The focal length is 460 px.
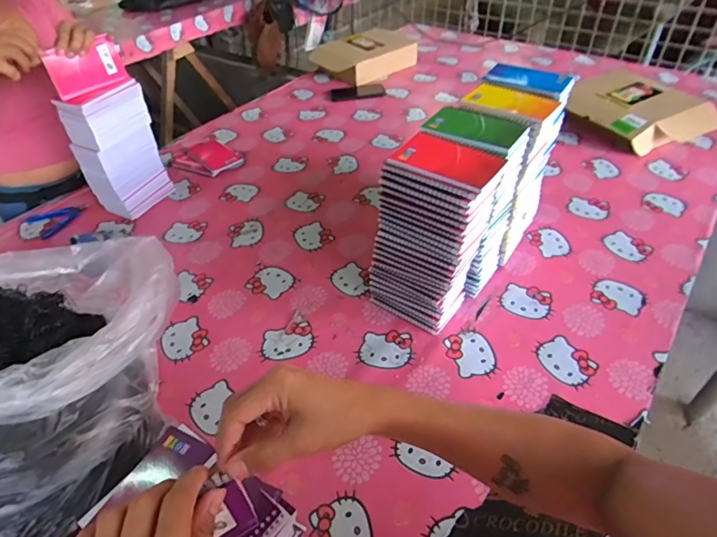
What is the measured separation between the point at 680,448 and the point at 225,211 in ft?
5.73

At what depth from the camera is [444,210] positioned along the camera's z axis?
59.0 centimetres

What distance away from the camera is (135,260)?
695 mm

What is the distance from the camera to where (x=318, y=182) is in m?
1.13

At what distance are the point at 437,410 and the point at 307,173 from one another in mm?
882

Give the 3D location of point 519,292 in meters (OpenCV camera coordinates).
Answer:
(0.290, 0.042, 0.831)

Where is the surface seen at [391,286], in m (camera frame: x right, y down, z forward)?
(0.054, 0.030, 0.760)

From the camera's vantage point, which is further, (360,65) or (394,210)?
(360,65)

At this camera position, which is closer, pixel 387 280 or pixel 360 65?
pixel 387 280

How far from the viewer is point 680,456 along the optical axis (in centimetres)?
163.6

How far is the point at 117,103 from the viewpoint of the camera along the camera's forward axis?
92.3cm

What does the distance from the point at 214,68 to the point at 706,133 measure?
7.803 feet

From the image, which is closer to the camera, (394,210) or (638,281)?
(394,210)

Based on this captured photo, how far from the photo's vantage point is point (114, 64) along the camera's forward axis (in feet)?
3.03

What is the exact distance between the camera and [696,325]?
198.6 centimetres

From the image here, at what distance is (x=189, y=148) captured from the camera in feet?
3.89

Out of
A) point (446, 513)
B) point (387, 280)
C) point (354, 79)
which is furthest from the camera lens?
point (354, 79)

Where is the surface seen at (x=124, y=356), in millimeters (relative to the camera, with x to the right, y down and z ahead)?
(-295, 111, 581)

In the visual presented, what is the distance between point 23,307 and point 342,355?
1.421 ft

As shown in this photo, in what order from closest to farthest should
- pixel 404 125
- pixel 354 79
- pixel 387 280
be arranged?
pixel 387 280 < pixel 404 125 < pixel 354 79

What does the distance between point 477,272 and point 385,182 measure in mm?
276

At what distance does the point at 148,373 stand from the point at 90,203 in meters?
0.63

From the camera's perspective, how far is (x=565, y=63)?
178.2cm
